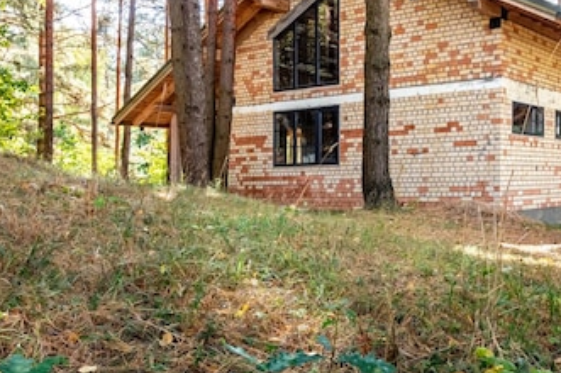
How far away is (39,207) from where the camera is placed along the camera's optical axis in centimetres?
435

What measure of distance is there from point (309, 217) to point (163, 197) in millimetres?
1508

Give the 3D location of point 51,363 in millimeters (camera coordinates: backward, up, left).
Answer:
(-1452, -417, 524)

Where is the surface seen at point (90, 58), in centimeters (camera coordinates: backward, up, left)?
(-2213, 437, 641)

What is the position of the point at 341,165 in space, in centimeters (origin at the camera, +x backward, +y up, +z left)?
(-1399, 50, -148)

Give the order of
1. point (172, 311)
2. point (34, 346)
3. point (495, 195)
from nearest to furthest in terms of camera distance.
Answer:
point (34, 346), point (172, 311), point (495, 195)

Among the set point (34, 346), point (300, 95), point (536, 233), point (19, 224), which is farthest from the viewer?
point (300, 95)

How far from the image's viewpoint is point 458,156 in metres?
11.8

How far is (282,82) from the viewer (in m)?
15.6

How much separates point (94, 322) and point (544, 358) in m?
1.94

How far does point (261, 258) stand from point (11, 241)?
137 cm

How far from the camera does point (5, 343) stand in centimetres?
239

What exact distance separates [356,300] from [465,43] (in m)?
10.2

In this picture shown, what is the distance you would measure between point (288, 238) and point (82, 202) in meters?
1.54

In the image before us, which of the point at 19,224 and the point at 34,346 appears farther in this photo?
the point at 19,224

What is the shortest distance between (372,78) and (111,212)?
18.2 feet

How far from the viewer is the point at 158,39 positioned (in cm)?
3110

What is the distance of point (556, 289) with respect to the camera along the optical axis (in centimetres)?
357

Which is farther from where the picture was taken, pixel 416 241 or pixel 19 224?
pixel 416 241

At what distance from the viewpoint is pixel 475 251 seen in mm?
5081

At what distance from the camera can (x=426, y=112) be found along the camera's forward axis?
40.9 ft

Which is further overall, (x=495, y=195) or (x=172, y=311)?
(x=495, y=195)

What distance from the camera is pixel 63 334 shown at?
98.3 inches
